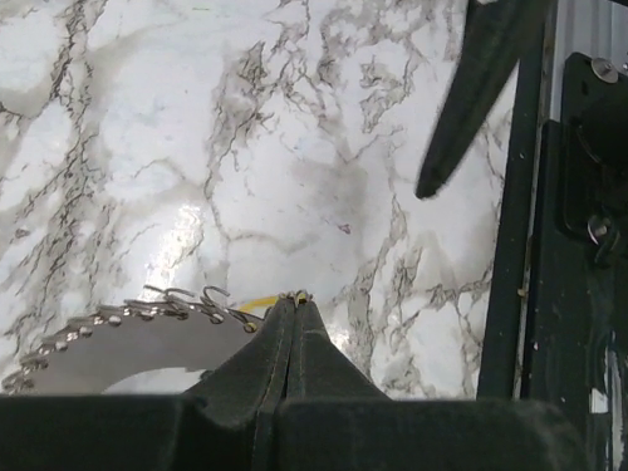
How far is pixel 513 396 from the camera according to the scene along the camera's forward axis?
30.9 cm

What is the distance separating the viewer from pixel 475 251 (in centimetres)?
34.0

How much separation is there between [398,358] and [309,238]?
91 mm

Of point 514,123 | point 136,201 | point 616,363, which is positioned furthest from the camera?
point 514,123

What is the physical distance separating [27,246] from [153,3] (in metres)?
0.195

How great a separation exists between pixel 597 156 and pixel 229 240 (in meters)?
0.306

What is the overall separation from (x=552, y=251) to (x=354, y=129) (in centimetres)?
17.2

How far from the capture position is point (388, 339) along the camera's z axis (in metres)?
0.294

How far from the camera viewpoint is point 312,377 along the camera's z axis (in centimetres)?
8.6

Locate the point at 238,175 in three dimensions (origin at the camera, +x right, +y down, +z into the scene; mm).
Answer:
(-47, -38, 310)

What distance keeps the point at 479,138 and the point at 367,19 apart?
133 mm

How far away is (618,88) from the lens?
0.378 meters

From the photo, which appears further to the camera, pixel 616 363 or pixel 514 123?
pixel 514 123

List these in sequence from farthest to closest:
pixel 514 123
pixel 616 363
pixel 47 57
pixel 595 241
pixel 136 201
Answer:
pixel 514 123
pixel 595 241
pixel 616 363
pixel 47 57
pixel 136 201

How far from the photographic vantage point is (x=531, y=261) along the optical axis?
35.7 centimetres

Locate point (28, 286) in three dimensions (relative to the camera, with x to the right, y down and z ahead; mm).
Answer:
(-145, 26, 249)

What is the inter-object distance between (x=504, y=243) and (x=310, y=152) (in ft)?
0.504

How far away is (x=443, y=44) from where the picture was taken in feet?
1.374

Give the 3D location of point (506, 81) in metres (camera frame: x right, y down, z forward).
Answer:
(0.043, -0.035, 0.111)

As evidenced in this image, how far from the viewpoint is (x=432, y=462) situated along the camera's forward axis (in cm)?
3.1

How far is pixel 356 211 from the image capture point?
324 mm

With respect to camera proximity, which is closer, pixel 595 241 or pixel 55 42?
pixel 55 42

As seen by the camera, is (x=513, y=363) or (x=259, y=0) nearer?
(x=513, y=363)
